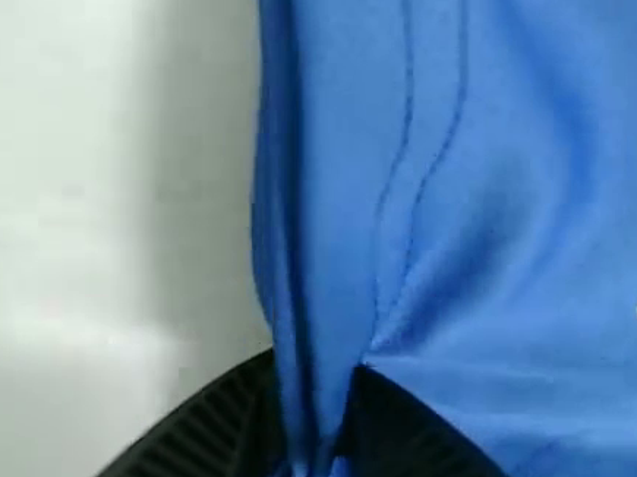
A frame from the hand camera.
depth reading for the blue shirt near [533, 142]:
4.9 inches.
distance from camera to the surface at [596, 274]:
5.3 inches.
farther target (the surface at [551, 107], the surface at [598, 365]):
The surface at [598, 365].
